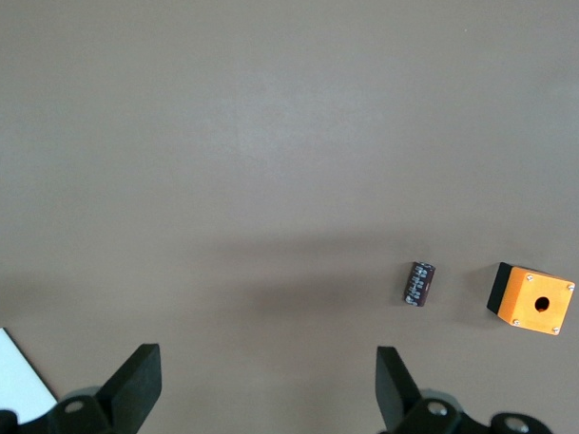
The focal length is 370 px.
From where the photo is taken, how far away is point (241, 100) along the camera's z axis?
0.52 metres

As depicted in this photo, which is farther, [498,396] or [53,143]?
[498,396]

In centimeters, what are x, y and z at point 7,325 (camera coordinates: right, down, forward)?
(-43.8, 16.8, 57.1)

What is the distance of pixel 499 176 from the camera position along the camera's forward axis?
532 millimetres

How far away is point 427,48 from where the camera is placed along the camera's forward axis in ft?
1.68

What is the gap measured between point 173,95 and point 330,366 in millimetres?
468

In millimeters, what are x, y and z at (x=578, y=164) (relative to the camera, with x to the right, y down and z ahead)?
(424, -77, 528)

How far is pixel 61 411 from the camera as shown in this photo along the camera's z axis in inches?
4.09

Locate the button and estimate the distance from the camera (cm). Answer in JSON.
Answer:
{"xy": [542, 303], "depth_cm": 50.5}

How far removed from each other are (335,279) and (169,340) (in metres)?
0.27

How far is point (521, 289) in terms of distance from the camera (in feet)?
1.62

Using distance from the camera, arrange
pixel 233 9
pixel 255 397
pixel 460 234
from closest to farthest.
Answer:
pixel 233 9 < pixel 460 234 < pixel 255 397

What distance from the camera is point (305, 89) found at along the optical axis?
1.708 feet

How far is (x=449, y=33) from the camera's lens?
508 millimetres

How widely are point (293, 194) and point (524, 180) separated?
1.118 feet

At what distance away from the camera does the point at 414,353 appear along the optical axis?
0.57m

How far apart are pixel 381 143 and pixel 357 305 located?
0.800 ft

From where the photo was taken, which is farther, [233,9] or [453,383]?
[453,383]
